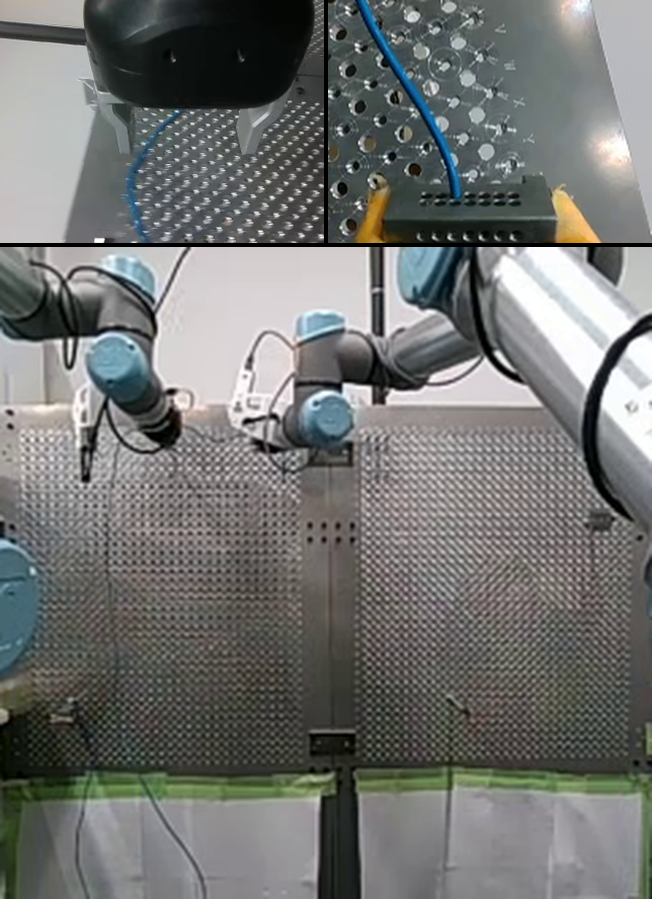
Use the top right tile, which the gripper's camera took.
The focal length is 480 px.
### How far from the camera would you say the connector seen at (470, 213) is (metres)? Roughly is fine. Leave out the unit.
0.11

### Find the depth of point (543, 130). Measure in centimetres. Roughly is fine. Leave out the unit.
25

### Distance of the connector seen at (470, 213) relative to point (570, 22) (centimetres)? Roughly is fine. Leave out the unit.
17

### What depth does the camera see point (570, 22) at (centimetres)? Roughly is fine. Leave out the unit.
26

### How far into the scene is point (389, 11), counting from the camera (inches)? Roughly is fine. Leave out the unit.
10

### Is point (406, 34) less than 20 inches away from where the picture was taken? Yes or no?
yes

